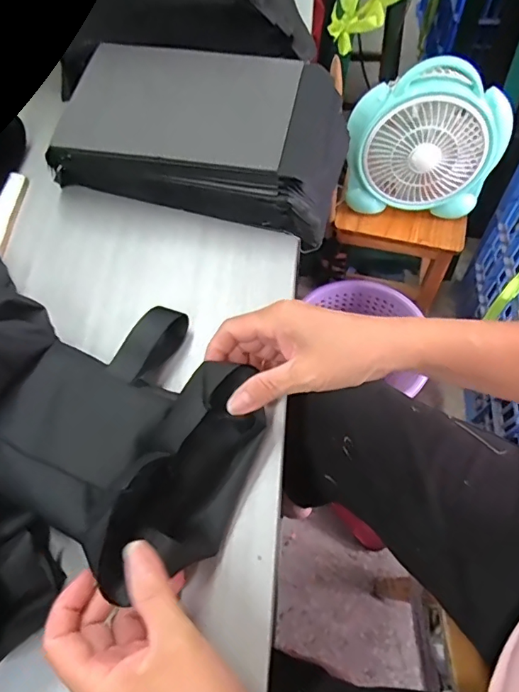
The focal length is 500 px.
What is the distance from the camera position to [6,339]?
1.225 ft

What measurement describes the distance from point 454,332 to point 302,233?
0.636ft

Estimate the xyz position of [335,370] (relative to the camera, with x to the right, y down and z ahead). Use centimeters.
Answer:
(5.3, 1.7, 34.3)

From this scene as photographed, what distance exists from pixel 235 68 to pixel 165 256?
0.205 meters

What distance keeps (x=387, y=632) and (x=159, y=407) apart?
2.768 ft

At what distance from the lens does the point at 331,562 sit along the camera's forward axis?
3.360 ft

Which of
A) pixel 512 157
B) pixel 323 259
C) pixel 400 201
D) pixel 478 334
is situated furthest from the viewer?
pixel 512 157

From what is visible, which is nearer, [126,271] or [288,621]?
[126,271]

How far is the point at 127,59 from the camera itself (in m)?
0.517

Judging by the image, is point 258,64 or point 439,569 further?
point 258,64

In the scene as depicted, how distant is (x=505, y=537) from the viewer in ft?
1.401

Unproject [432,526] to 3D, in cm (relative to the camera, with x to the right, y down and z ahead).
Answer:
(15.4, 16.1, 44.2)

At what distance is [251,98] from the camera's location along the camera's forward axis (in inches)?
19.19

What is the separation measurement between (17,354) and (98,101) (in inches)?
11.55

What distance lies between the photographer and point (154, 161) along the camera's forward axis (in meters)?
0.458

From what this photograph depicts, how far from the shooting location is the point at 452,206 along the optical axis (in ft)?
2.743

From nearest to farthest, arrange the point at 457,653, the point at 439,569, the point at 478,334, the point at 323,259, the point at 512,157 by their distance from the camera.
the point at 478,334, the point at 439,569, the point at 457,653, the point at 323,259, the point at 512,157

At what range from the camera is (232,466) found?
39.2 centimetres

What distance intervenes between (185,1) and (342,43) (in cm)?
38.3

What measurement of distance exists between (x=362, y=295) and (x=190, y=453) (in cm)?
70.0

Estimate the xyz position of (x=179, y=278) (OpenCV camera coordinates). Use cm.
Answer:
(-7.7, -6.4, 47.6)

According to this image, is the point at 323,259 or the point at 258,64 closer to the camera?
the point at 258,64

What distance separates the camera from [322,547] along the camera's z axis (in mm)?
1037
